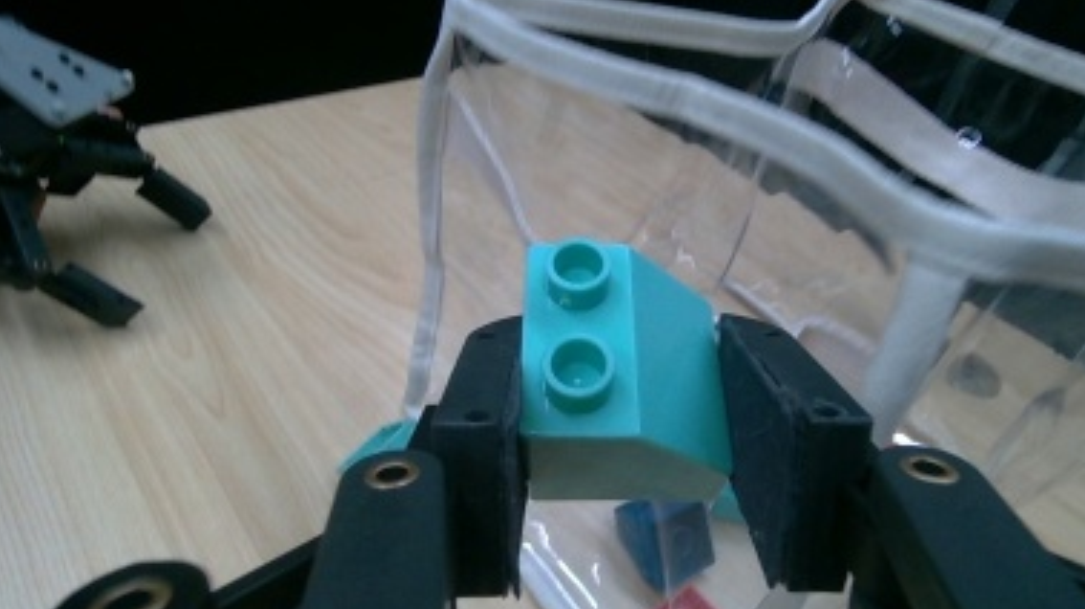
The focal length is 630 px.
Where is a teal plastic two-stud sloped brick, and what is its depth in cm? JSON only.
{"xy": [621, 372], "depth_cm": 9.0}
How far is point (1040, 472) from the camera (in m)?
0.354
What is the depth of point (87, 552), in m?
0.253
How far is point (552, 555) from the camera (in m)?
0.279
